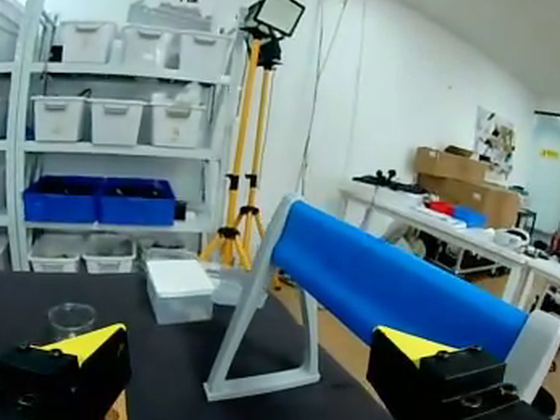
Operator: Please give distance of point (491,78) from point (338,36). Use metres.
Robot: 2.575m
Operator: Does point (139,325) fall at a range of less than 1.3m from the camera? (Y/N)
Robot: Y
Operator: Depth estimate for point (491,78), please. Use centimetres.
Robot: 365.2cm
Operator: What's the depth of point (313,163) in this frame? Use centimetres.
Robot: 276.9cm
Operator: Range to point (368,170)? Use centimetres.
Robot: 304.6cm
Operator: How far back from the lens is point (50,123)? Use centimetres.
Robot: 137.9cm
